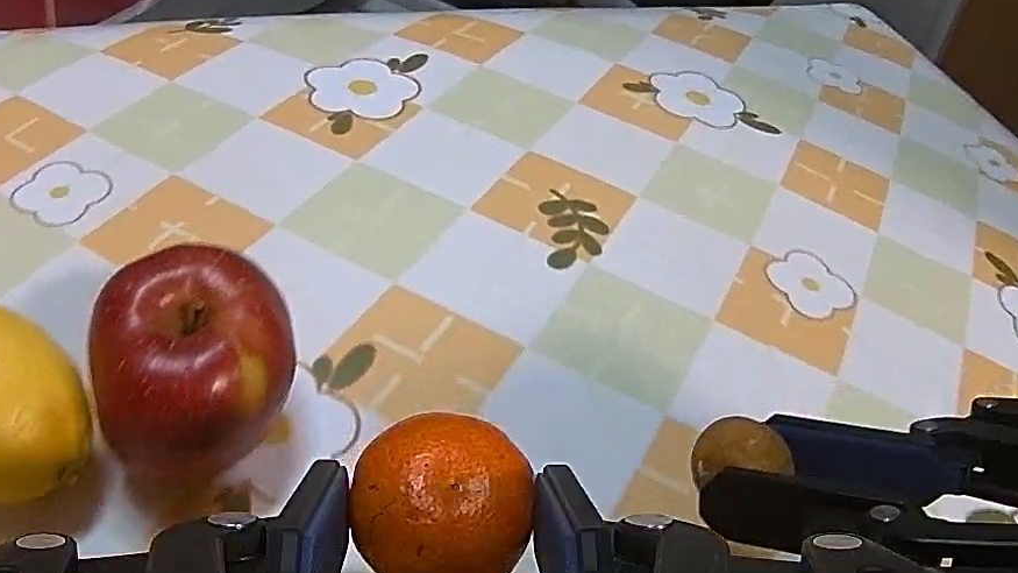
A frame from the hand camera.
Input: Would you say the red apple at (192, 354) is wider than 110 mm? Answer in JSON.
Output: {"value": false}
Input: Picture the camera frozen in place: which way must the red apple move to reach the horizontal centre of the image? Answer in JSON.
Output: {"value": "right"}
